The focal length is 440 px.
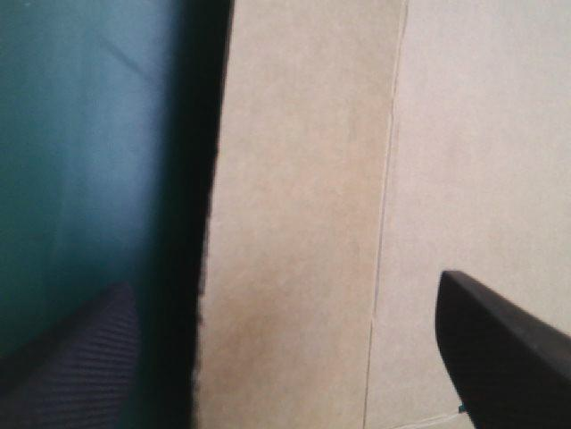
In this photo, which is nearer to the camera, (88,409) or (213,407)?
(88,409)

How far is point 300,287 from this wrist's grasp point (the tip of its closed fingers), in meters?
0.034

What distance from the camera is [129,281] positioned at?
0.486 ft

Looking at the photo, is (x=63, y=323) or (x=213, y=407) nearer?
(x=63, y=323)

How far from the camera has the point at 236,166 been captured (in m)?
0.128

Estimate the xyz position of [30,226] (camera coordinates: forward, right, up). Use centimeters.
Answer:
(13.4, -7.6, -1.0)

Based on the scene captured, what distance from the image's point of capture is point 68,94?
138mm

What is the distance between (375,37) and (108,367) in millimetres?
154

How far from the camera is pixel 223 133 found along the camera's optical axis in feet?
0.406

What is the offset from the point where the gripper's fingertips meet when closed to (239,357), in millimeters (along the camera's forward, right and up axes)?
(11, -14, -17)

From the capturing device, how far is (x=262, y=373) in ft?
0.456

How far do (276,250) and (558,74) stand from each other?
0.677 ft

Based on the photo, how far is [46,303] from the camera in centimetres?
13.7

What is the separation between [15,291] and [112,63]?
0.076 m

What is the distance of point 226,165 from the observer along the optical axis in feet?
0.411

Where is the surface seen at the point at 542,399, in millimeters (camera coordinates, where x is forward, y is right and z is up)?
(75, 44, -35)

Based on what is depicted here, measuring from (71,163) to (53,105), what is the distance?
0.018m

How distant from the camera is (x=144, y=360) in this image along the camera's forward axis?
151 millimetres

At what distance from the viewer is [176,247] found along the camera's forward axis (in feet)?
0.507

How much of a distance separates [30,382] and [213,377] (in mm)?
58

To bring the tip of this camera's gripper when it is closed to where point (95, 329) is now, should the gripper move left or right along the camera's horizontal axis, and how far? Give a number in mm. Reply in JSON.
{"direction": "left", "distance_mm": 42}

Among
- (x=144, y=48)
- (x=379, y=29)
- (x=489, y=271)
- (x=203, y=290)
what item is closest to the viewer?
(x=203, y=290)

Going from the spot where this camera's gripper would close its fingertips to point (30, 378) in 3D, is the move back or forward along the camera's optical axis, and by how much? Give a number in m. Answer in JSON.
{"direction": "back", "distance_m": 0.046}

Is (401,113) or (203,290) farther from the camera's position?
(401,113)

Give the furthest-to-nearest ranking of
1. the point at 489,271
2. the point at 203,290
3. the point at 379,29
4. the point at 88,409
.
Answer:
1. the point at 489,271
2. the point at 379,29
3. the point at 203,290
4. the point at 88,409

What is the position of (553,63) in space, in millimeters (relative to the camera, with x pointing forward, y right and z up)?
(246, 150, 71)

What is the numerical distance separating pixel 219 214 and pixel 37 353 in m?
0.055
